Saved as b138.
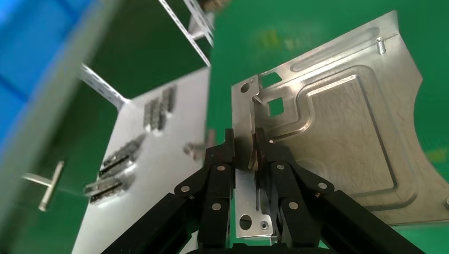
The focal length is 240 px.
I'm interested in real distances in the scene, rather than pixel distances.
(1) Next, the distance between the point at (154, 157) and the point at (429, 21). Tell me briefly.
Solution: I get 0.700 m.
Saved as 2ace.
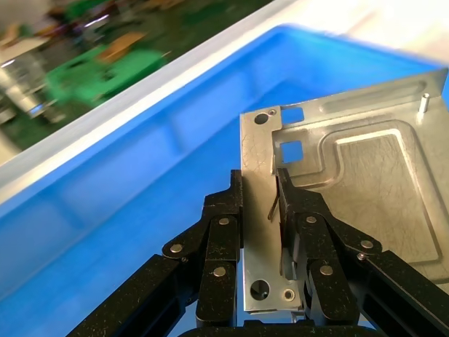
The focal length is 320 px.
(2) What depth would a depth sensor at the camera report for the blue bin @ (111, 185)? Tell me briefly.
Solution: 0.299 m, roughly.
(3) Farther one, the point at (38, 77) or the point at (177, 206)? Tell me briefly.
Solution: The point at (38, 77) lies farther out.
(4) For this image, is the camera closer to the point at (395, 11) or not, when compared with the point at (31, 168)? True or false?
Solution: false
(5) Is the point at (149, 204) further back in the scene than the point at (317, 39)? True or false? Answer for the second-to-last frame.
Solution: true
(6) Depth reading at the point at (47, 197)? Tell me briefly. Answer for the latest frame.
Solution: 0.262 m.
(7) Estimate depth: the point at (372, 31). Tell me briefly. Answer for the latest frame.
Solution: It's about 0.570 m away.
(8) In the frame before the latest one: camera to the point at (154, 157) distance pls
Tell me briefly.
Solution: 0.727 m.
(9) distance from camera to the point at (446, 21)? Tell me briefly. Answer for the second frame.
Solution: About 0.513 m from the camera.
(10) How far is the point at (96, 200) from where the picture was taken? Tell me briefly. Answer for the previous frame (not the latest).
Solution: Depth: 0.755 m.
